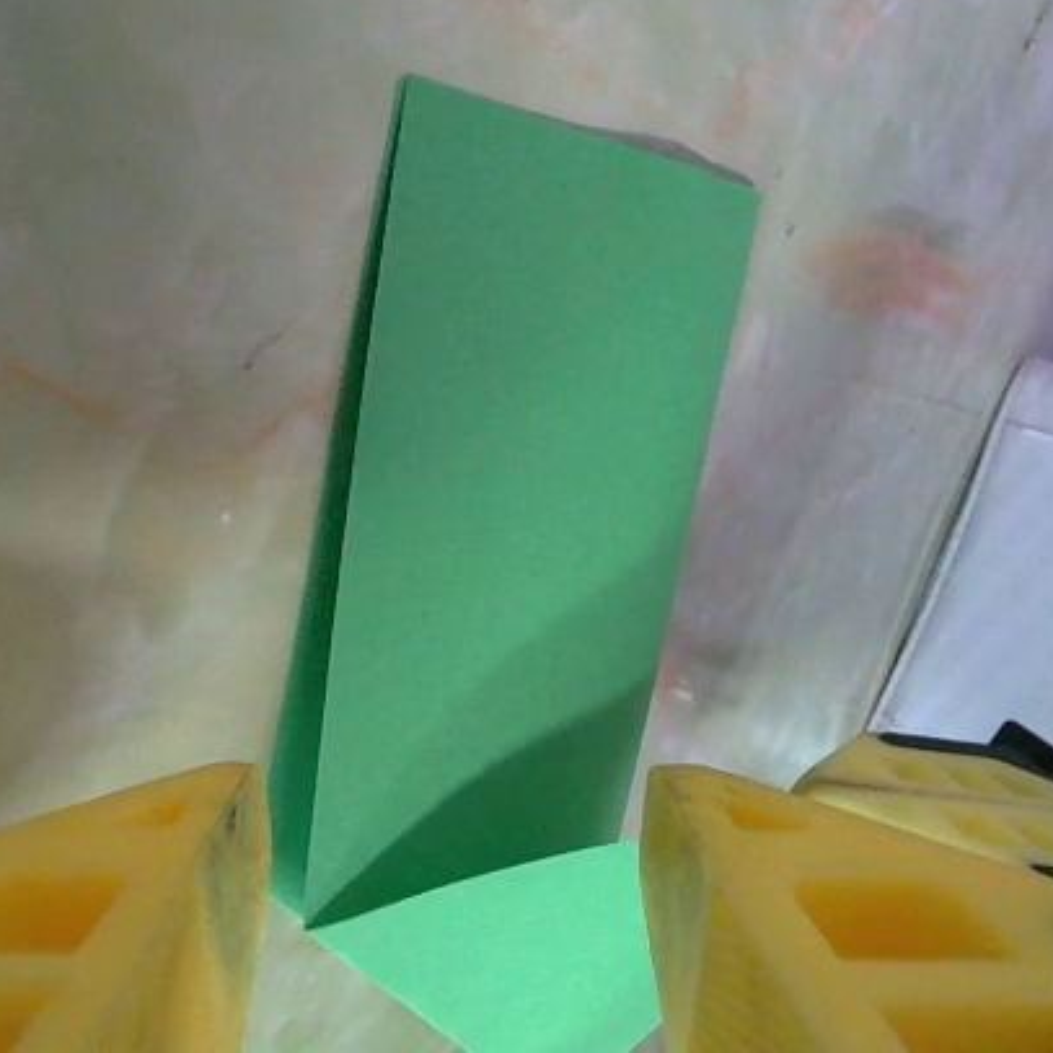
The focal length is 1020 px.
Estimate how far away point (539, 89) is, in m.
0.123
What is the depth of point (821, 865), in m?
0.069
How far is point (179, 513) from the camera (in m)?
0.098
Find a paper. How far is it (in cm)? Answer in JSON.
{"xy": [554, 265], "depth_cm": 13.4}
